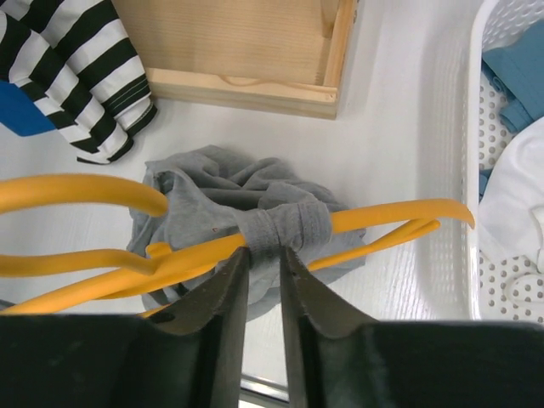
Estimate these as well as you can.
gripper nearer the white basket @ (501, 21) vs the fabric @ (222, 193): the fabric
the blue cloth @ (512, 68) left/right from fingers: right: 23.7 centimeters
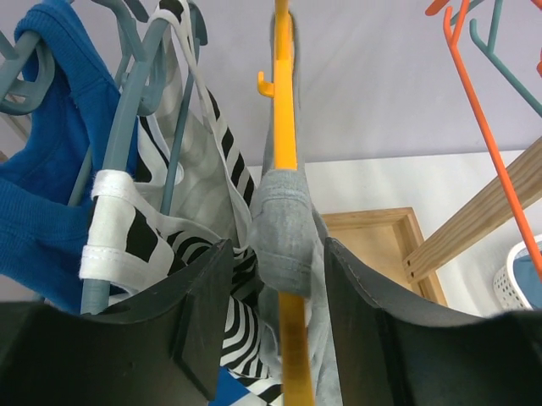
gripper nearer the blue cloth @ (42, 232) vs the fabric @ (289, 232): the fabric
